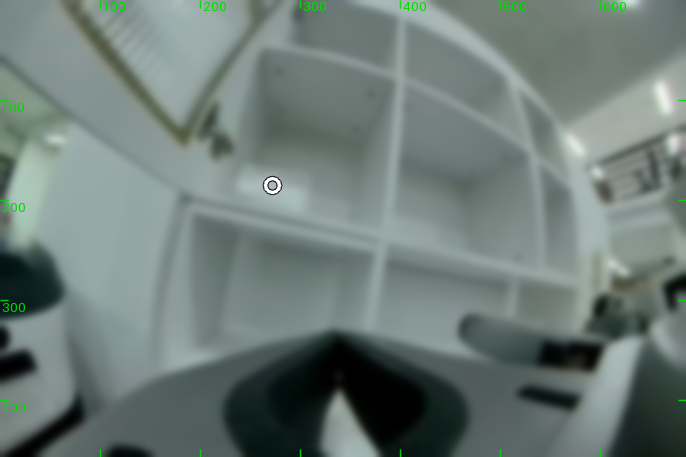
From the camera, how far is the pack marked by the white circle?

26.5 centimeters.

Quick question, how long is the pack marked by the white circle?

10.6 centimeters.

